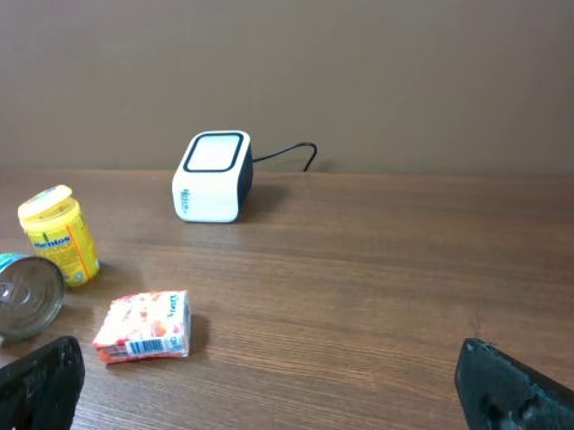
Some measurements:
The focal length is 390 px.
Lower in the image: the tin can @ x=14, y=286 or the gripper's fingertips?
the gripper's fingertips
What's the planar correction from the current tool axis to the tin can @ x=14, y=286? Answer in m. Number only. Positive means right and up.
(-0.225, -0.126)
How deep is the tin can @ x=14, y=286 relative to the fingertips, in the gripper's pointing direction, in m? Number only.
0.207
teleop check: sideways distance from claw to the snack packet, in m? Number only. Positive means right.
-0.101
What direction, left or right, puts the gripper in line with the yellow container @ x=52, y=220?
left
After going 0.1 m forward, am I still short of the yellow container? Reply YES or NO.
YES
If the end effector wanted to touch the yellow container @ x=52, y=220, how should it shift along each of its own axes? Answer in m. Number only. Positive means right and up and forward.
(-0.217, -0.093, 0.271)
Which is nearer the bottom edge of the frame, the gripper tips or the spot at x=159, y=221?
the gripper tips
